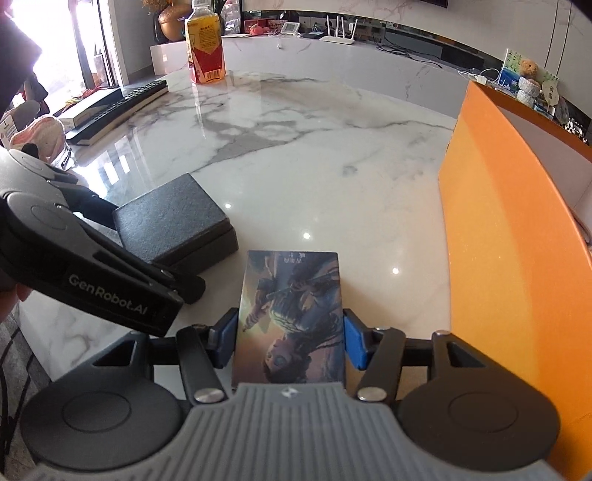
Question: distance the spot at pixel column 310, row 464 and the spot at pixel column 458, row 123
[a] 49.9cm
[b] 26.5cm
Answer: b

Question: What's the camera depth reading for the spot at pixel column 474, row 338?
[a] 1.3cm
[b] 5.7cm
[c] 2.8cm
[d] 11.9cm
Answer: d

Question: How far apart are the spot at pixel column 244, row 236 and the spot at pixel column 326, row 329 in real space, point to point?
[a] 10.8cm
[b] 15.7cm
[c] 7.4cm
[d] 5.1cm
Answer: a

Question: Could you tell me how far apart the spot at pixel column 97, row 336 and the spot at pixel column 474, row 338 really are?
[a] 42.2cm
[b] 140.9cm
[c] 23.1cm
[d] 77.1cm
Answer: c

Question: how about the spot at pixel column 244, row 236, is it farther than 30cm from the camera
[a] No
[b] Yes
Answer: a

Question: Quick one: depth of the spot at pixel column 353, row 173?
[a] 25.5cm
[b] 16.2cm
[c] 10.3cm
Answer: a

